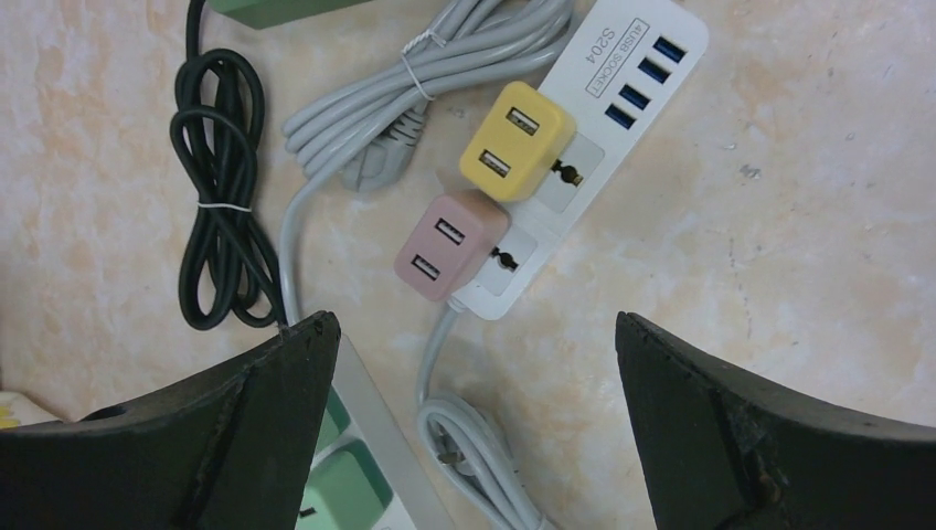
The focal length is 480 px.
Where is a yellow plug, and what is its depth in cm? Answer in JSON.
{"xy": [521, 138], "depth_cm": 17.0}
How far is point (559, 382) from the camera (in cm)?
26.1
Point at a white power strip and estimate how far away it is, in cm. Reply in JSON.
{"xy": [615, 57], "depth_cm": 19.6}
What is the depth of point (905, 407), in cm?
21.3
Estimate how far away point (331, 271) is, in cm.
29.4
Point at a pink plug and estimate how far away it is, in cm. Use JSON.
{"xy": [459, 231], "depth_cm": 18.4}
